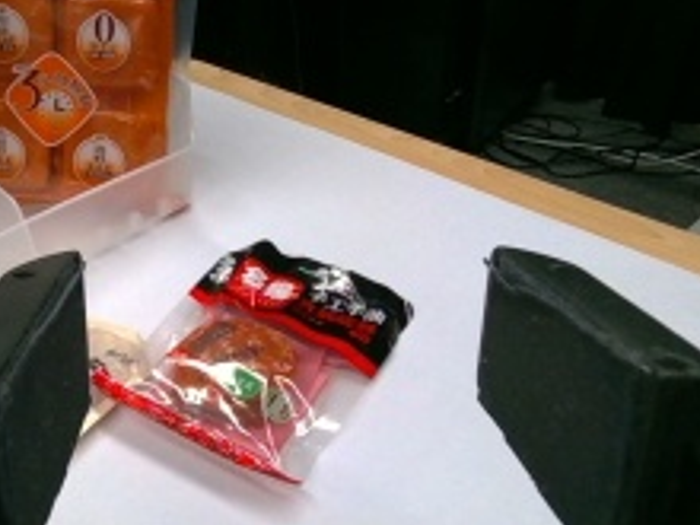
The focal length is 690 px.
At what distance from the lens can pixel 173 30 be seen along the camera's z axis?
444 mm

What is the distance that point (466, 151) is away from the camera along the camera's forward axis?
1.92 meters

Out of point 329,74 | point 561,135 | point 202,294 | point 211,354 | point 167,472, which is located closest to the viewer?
point 167,472

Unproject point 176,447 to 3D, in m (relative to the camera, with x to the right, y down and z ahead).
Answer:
(-0.082, 0.087, 0.318)

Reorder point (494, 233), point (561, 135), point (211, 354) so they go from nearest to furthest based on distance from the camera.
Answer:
point (211, 354)
point (494, 233)
point (561, 135)

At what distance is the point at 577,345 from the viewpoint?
8.1 centimetres

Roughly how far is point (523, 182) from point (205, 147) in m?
0.26

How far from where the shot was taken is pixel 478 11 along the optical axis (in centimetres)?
167.9

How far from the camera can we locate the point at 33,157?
0.44 metres

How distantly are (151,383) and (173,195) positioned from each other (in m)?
0.17

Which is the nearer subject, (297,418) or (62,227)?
(297,418)

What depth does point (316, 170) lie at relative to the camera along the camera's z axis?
542 millimetres

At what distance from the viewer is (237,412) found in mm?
318

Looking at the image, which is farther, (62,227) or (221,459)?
(62,227)

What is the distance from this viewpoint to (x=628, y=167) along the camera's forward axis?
2.00m

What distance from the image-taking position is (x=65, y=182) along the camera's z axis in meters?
0.45

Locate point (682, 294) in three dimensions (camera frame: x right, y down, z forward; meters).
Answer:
(0.185, 0.018, 0.430)

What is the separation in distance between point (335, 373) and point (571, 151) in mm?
1862

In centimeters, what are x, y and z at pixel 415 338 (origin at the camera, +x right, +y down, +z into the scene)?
(3.3, 4.1, 38.9)

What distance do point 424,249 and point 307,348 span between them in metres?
0.13

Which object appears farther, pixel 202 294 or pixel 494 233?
pixel 494 233

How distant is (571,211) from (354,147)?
0.553 ft

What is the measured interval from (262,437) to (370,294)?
119mm
